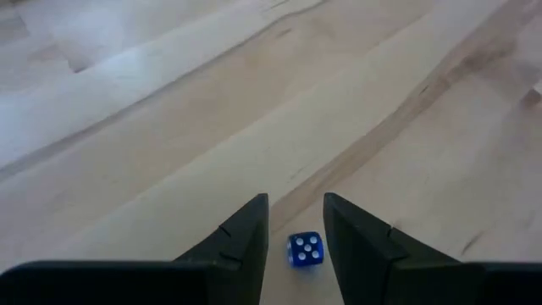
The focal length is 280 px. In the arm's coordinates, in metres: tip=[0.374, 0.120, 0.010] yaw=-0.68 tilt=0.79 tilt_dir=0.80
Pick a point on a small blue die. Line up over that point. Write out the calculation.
Small blue die: pixel (305, 249)
Spot straight below the gripper: (289, 218)
Offset right in the picture ~ 0.005 m
Offset up in the picture ~ -0.015 m
Picture right, in the arm's axes = (cos(yaw), sin(yaw)) = (cos(-0.68), sin(-0.68)) = (0.778, -0.629)
Picture up, in the arm's axes = (-sin(yaw), cos(yaw)) = (0.629, 0.778)
Move = offset right * picture right + offset up * picture up = 0.005 * (0.778, -0.629) + (-0.015) * (0.629, 0.778) = (-0.006, -0.015) m
Target = tip + move = (0.374, 0.120) + (-0.006, -0.015) = (0.368, 0.105) m
Length of the move = sqrt((-0.006)**2 + (-0.015)**2) = 0.016 m
Lined up already (within 0.02 m)? 0.016 < 0.02, so yes
